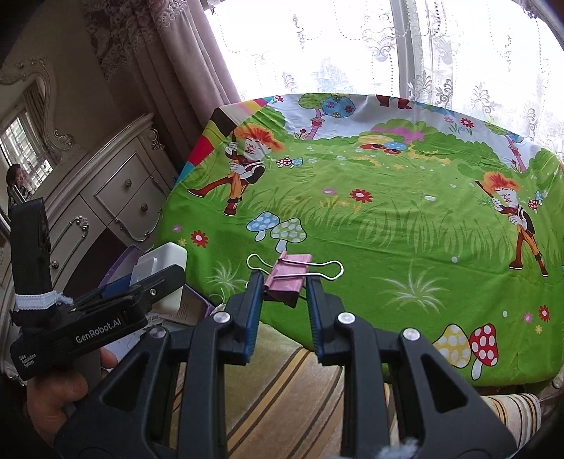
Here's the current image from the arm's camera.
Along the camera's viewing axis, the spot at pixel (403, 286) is 9.1 inches out.
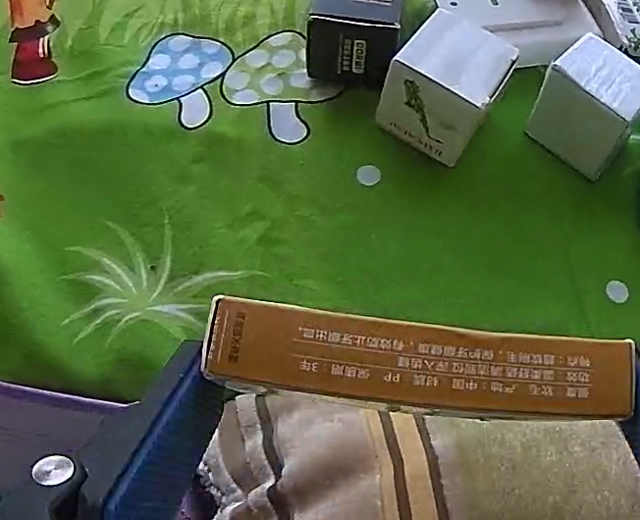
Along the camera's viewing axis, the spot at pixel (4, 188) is 9.4 inches out.
